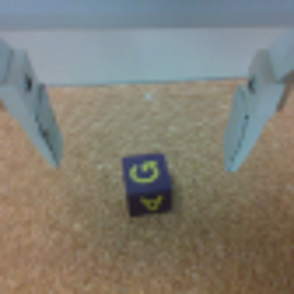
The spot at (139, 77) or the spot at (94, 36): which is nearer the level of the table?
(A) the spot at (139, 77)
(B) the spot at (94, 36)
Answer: A
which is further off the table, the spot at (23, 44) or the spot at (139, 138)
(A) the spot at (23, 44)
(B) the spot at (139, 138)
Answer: A
